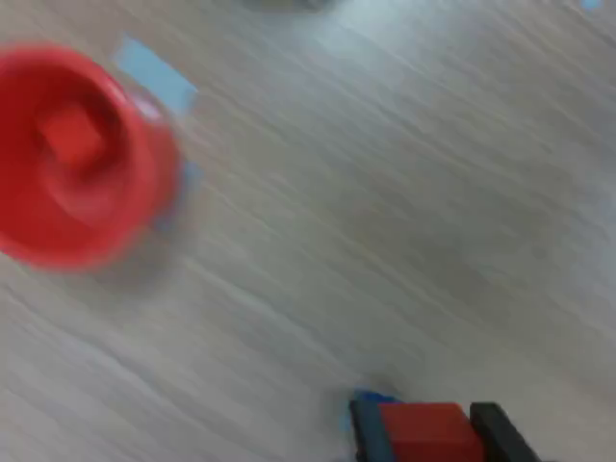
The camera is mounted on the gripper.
depth reading for pixel (309, 267): 0.335 metres
spatial distance pixel (216, 406) to pixel (294, 314): 0.075 metres
pixel (216, 406) distance from viewpoint: 0.353 metres
pixel (294, 314) depth from viewpoint: 0.340 metres
